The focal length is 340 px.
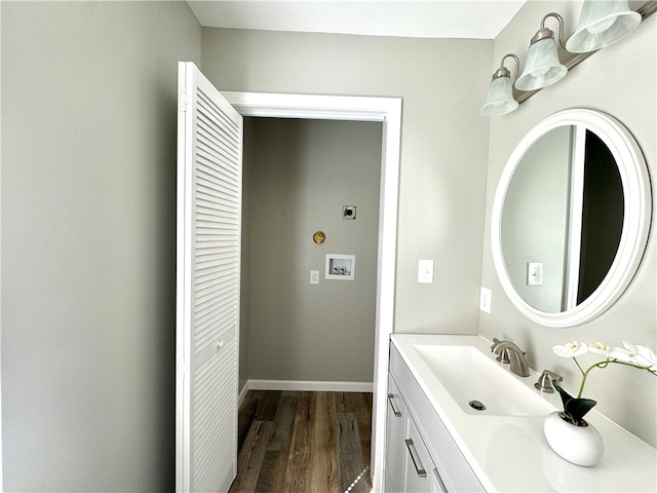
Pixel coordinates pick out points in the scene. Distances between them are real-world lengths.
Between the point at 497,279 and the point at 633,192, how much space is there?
82 cm

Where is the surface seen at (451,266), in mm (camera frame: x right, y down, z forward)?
(666, 109, 1843)

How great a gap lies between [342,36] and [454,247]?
1.26m

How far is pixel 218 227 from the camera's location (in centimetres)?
159

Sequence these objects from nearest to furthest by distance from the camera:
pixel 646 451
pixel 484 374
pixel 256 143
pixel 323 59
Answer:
pixel 646 451 < pixel 484 374 < pixel 323 59 < pixel 256 143

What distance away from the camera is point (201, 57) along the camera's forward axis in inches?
70.2

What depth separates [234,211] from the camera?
5.98ft

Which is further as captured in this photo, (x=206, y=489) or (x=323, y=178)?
(x=323, y=178)

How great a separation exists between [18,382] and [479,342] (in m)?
1.77

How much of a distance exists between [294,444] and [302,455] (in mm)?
132

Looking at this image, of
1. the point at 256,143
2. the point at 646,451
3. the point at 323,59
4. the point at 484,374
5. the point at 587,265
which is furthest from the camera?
the point at 256,143

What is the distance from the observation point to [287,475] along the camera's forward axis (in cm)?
202

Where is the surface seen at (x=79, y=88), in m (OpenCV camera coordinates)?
(-0.69, -0.44, 0.95)

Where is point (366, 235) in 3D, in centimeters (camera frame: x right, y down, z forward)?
(34, -10, 303)

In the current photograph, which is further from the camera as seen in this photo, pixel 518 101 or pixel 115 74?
pixel 518 101

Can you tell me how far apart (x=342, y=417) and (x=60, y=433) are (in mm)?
2115

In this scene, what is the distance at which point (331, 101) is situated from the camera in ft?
5.84

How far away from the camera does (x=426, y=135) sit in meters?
1.81

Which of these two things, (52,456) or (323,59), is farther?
(323,59)

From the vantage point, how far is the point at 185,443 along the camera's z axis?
1335 mm

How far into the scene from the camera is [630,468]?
80 centimetres

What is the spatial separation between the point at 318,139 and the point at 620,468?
2750 millimetres

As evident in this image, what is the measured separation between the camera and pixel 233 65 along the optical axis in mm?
1777
